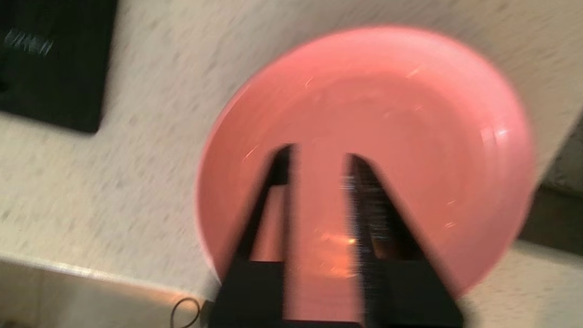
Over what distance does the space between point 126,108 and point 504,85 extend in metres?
0.219

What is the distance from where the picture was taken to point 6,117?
0.203 meters

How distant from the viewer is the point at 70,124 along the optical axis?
0.668 ft

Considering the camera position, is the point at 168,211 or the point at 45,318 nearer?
the point at 168,211

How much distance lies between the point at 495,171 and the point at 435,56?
86mm

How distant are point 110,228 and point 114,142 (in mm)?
59

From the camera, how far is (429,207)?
0.240m

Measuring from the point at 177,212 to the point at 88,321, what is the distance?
1.273 m

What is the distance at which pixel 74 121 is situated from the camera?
204 mm

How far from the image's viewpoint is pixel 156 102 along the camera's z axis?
0.209m

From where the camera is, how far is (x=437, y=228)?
0.800 ft

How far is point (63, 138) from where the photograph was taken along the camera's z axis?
0.687 feet

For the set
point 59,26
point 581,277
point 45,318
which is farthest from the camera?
point 45,318

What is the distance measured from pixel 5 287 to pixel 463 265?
4.724 ft

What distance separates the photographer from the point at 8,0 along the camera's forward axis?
181mm

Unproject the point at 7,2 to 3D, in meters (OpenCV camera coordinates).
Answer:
(-0.147, -0.083, 0.182)

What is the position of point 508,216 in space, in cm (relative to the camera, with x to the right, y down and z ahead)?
(14.0, 3.4, 22.8)

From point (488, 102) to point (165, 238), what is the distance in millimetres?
221

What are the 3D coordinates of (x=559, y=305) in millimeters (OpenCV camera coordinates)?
(230, 121, 301)

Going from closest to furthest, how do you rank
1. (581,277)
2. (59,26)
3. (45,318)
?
(59,26) < (581,277) < (45,318)

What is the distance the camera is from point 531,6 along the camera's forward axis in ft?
0.687

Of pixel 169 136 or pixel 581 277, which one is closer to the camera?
pixel 169 136

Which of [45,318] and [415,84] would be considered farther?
[45,318]
